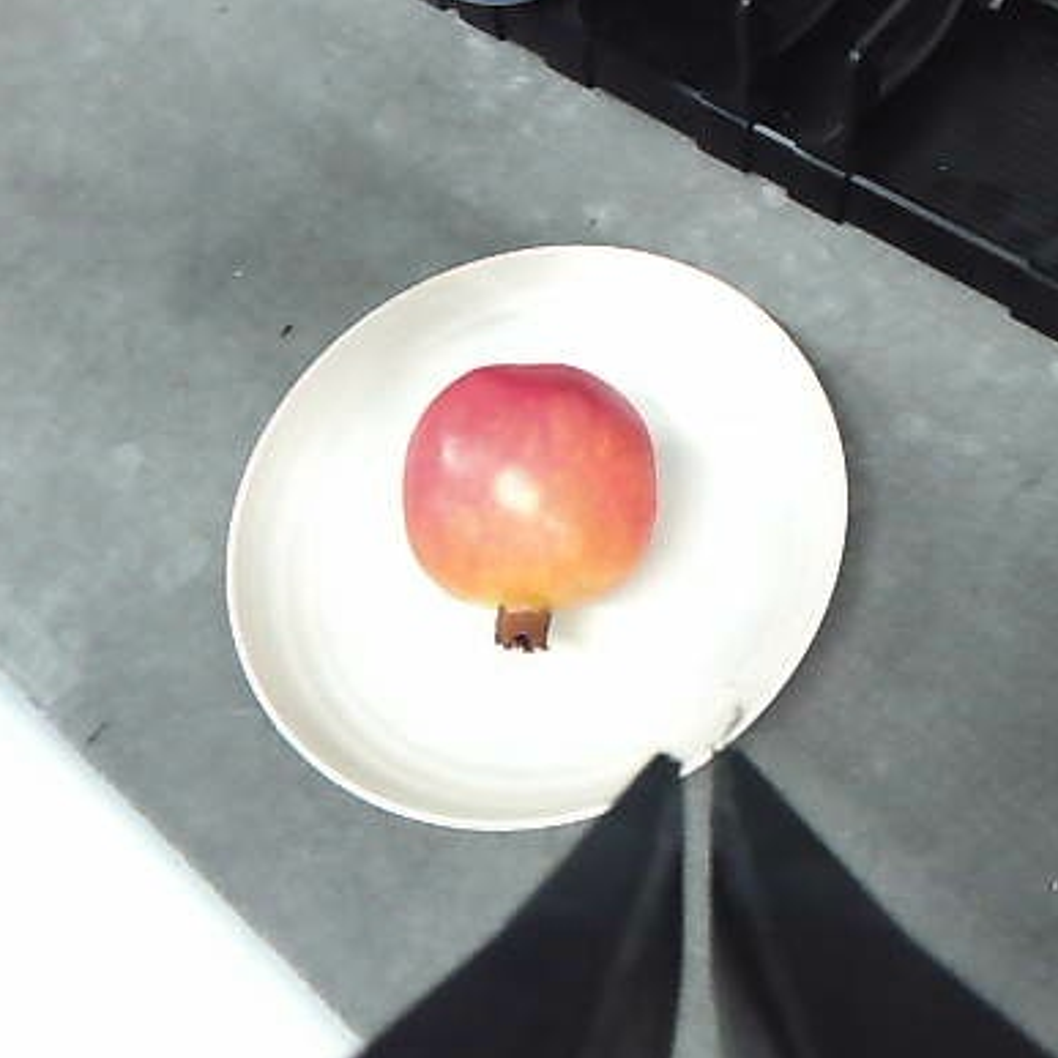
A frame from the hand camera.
true width of the pomegranate at [526, 471]: 7.9 cm.
the black dish rack at [952, 110] observed depth: 45.9 cm.
